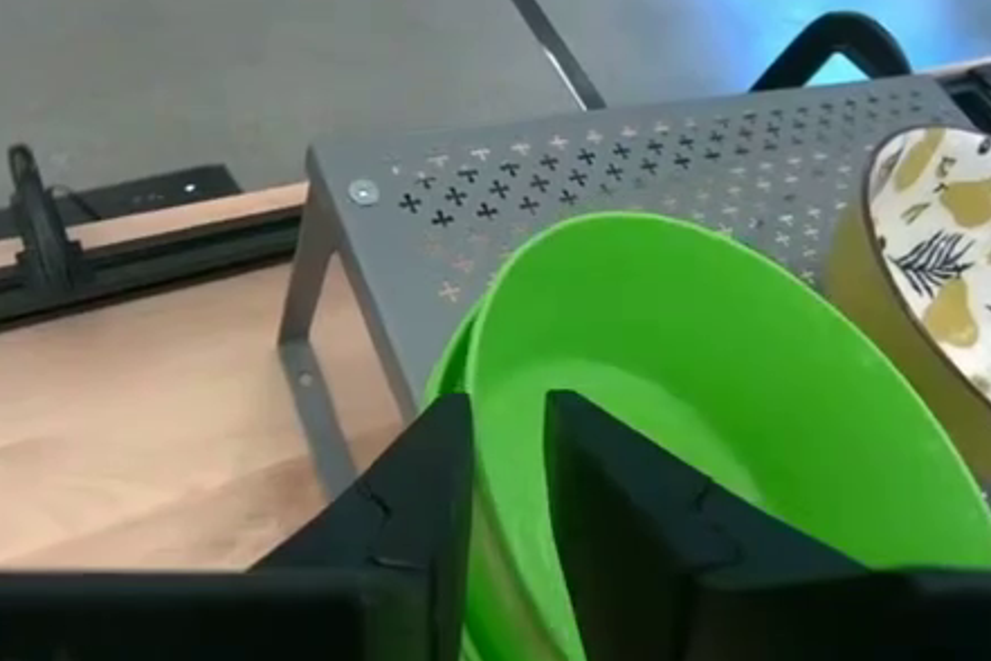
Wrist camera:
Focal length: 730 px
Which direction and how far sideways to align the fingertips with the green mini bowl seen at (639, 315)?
0.037 metres right
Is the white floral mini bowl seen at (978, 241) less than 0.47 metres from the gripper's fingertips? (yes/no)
yes
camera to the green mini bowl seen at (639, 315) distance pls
0.181 metres
